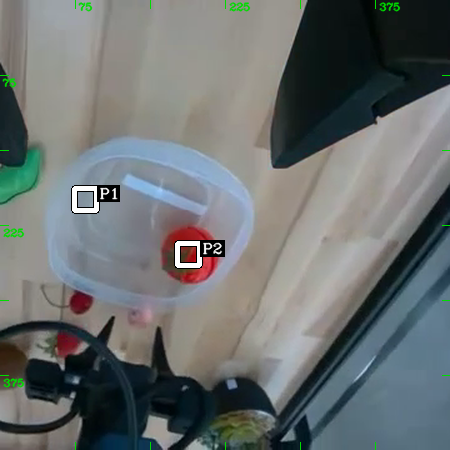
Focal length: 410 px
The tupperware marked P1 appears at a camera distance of 38.3 centimeters.
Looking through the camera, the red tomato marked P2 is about 37.2 centimeters away.
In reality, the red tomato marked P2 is 5.3 centimeters wide.
